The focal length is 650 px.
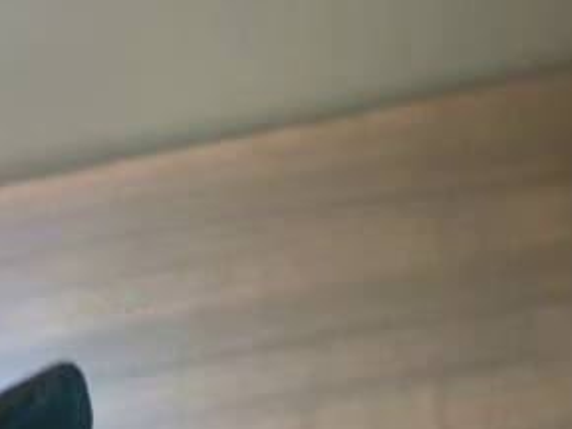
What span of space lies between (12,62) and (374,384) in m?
0.408

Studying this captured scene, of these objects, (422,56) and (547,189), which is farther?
(422,56)

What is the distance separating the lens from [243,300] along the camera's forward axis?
598mm

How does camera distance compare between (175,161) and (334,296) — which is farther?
(175,161)

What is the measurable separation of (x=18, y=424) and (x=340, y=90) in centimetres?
59.8

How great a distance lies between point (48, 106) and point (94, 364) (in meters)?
0.240

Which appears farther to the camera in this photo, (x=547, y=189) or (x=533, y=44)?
(x=533, y=44)

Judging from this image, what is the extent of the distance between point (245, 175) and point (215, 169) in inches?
1.31

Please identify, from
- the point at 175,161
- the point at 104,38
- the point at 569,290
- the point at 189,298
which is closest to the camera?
the point at 569,290

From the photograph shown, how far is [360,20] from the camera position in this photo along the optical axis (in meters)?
0.576

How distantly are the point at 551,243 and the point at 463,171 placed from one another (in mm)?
109

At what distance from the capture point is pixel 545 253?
21.70 inches

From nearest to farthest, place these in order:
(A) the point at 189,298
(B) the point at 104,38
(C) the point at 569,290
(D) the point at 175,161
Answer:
(C) the point at 569,290 → (B) the point at 104,38 → (A) the point at 189,298 → (D) the point at 175,161

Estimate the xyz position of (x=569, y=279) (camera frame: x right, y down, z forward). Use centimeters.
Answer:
(24.6, 5.8, 53.4)

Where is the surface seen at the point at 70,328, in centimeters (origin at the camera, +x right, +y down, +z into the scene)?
(-18.5, 9.9, 62.4)

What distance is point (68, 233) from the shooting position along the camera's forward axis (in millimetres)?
675

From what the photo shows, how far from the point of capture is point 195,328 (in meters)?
0.596

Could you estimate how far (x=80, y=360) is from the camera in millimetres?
607

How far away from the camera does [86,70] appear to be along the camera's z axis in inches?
23.81

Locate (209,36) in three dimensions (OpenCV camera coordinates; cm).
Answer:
(-6.5, -15.7, 57.9)

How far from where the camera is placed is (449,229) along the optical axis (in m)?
0.583

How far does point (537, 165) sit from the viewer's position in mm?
592

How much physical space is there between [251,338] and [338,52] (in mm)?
273
